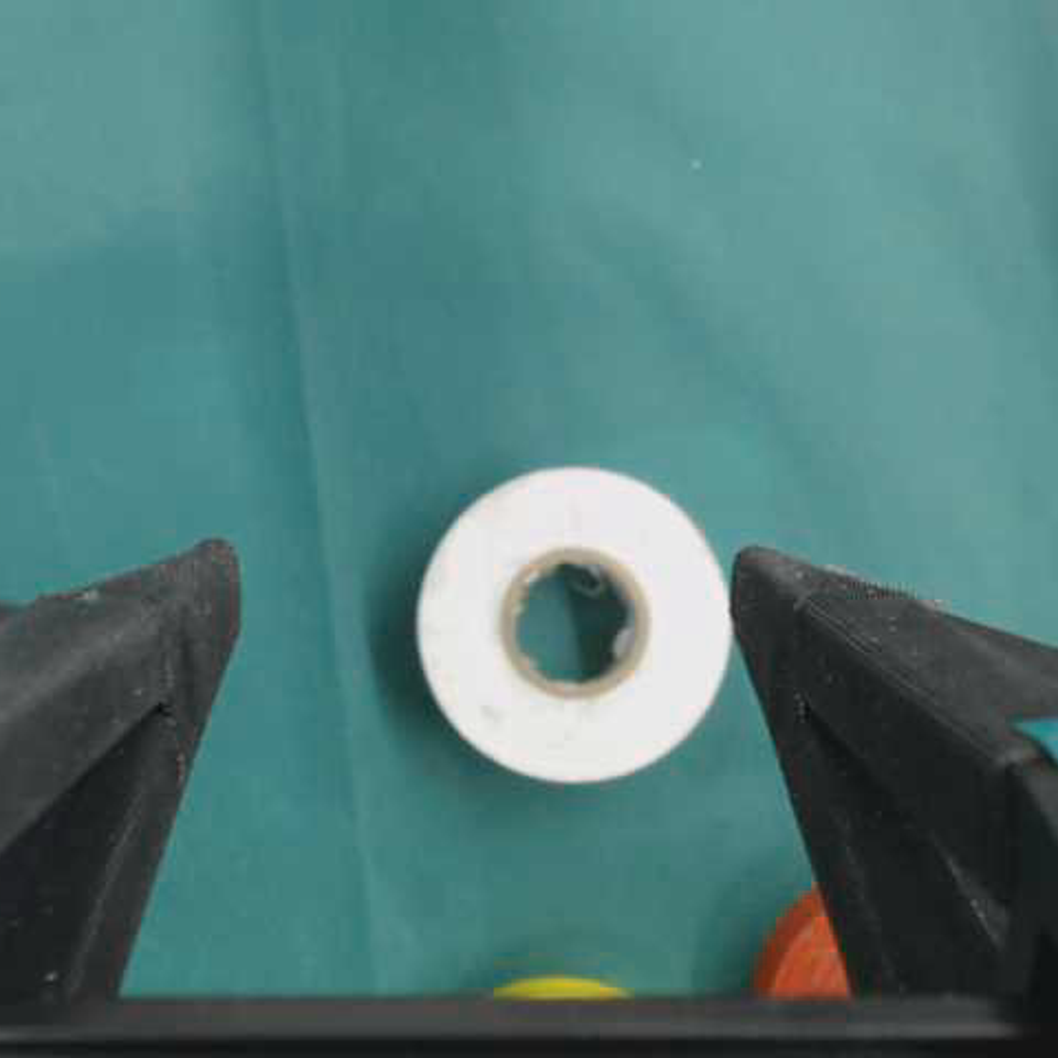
The real-world width of the white tape roll at 549,728 is close to 7.6 cm.
